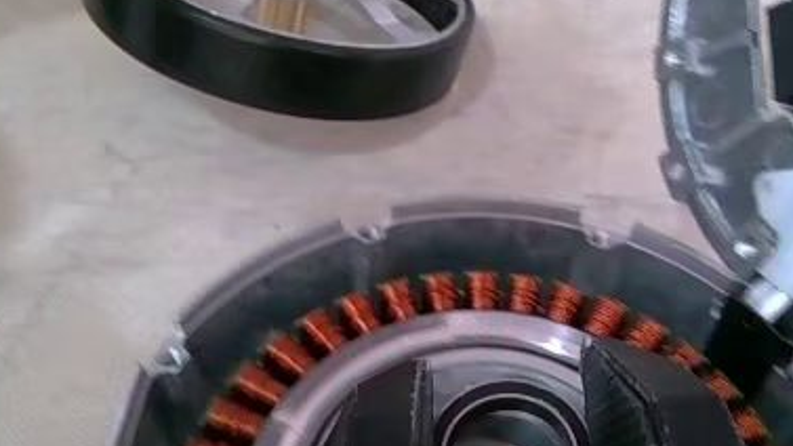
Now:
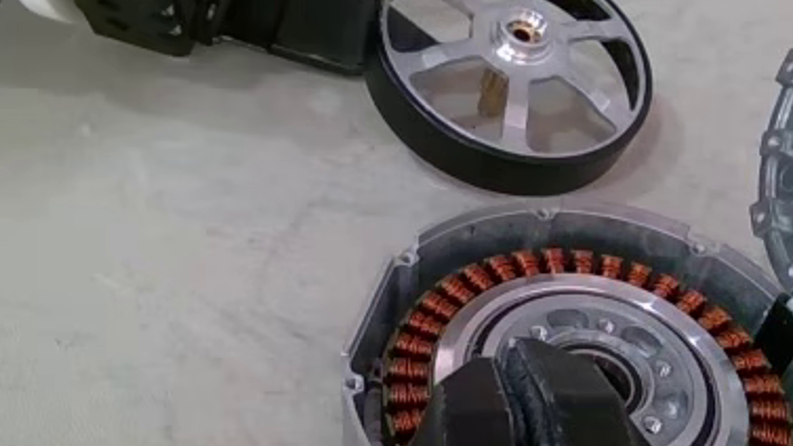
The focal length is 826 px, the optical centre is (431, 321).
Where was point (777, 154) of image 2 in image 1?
[681, 76]
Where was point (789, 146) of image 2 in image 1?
[696, 60]
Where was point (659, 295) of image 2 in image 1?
[561, 321]
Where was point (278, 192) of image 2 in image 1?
[6, 265]
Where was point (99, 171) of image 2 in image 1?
out of view
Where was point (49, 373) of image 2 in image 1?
out of view
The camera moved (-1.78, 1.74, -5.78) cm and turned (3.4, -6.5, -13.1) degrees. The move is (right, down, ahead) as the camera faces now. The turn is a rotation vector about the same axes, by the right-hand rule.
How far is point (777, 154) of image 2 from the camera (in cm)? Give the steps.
Match in image 1: (681, 76)
Lens distortion: small
Without the rotation = (681, 76) rotated by (-3.4, 6.5, 13.1) degrees = (828, 194)
Disparity in x = 828 − 777 = 51 px
Pixels from centre = 828 − 431 = 397 px
Depth = (focal length × move right − pixels from centre × move ahead) / disparity = (826 × (-1.78) − 397 × (-5.78)) / 51 = (-1470.28 − (-2294.66)) / 51 = 824.38 / 51 = 16.2 cm
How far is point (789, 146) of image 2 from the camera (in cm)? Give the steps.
Match in image 1: (696, 60)
Lens distortion: small
Without the rotation = (696, 60) rotated by (-3.4, 6.5, 13.1) degrees = (848, 181)
Disparity in x = 848 − 789 = 59 px
Pixels from centre = 848 − 431 = 417 px
Depth = (focal length × move right − pixels from centre × move ahead) / disparity = (826 × (-1.78) − 417 × (-5.78)) / 59 = (-1470.28 − (-2410.26)) / 59 = 939.98 / 59 = 15.9 cm
